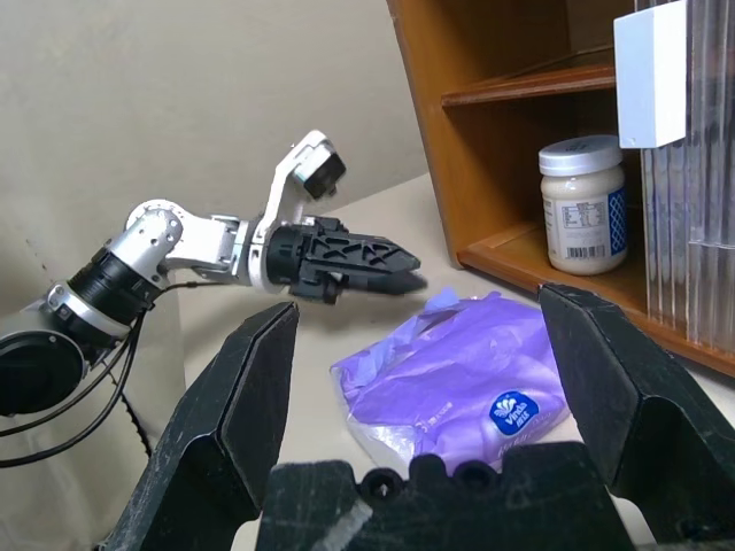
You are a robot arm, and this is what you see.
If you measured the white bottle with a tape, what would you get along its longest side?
0.104 m

